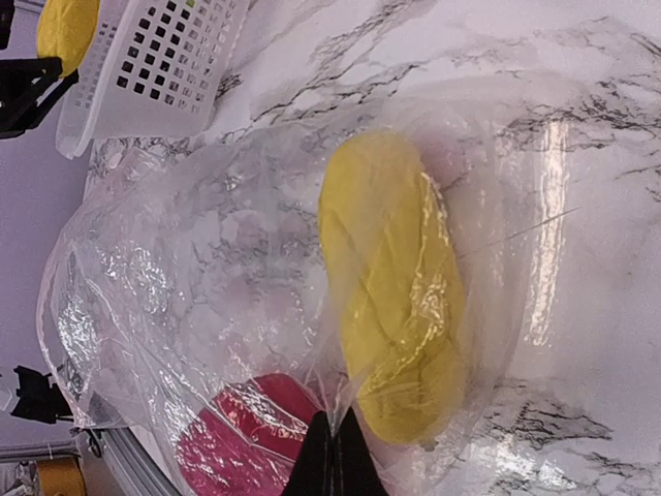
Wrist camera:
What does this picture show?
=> A gripper is at a clear plastic bag with a yellow item and a pinkish-red item in it, on a marble-patterned surface near a white basket with holes.
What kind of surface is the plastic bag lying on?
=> It is lying on a white surface with dark, marble-like veins.
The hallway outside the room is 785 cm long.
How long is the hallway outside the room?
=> 785 cm
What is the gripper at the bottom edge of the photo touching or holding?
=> A clear plastic bag
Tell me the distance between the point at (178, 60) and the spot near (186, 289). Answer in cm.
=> 17.1cm
